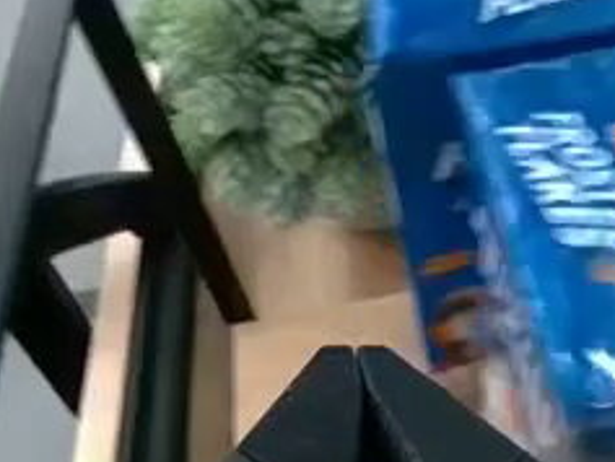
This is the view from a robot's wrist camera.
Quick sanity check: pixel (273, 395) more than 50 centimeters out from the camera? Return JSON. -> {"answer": false}
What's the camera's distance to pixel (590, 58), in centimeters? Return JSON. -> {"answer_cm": 13.6}
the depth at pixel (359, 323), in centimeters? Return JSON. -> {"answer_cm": 26.2}
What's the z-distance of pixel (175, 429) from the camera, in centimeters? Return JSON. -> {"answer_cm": 28.9}
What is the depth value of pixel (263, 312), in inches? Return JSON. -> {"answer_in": 12.6}
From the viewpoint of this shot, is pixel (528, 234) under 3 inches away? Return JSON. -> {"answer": false}
